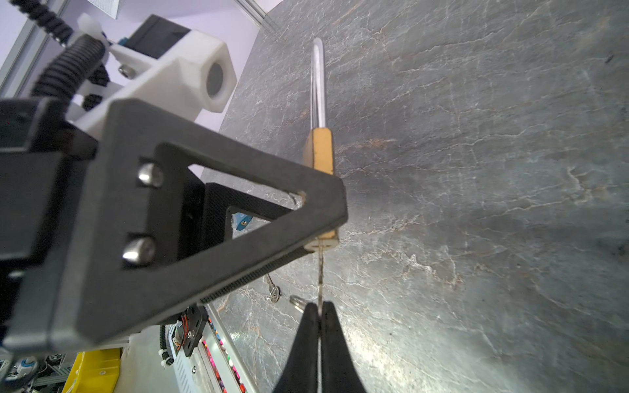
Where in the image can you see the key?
[320,275]

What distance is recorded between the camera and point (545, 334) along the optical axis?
0.412ft

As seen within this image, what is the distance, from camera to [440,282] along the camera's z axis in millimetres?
168

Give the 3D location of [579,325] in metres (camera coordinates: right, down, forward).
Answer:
(0.141, 0.069, 0.119)

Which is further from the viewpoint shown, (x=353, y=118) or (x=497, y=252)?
(x=353, y=118)

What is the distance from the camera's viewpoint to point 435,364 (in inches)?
6.09

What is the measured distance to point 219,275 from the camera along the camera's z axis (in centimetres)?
6.5

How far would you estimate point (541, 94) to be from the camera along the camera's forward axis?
0.160 meters

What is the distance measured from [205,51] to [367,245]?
0.627 ft

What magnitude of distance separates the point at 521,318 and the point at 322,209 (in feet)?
0.489

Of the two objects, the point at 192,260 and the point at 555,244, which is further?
the point at 555,244

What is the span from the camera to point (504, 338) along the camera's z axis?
0.447 feet

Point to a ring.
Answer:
(275,295)

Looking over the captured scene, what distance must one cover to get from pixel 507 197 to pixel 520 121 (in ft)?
0.184

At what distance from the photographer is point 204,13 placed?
65.6cm

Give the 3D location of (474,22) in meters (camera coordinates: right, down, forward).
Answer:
(0.151, -0.151, 0.213)

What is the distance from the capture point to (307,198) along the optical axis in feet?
0.260

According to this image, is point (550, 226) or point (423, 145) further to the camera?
point (423, 145)

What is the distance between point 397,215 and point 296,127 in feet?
0.764
